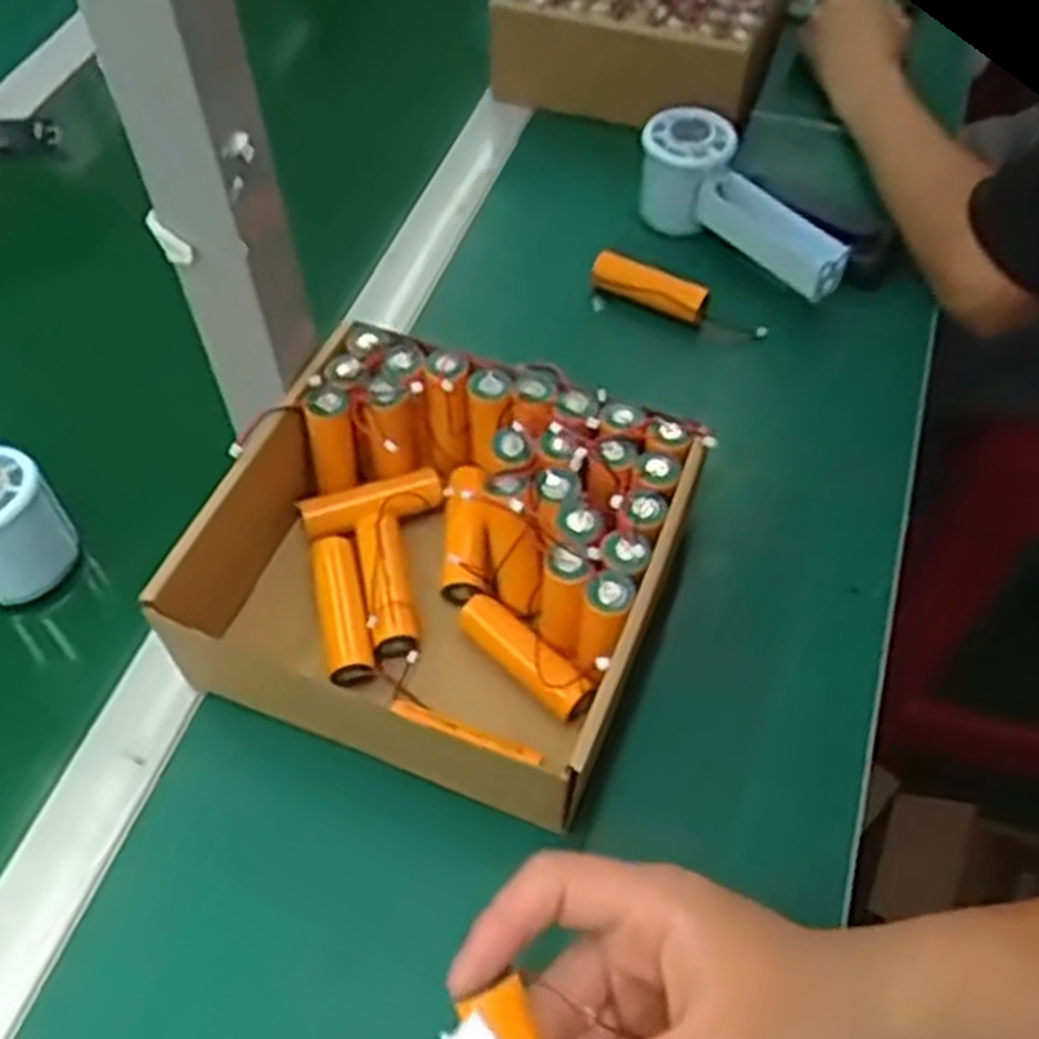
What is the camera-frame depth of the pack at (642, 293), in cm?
62.6
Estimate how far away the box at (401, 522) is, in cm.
47.8
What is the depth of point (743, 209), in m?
0.607
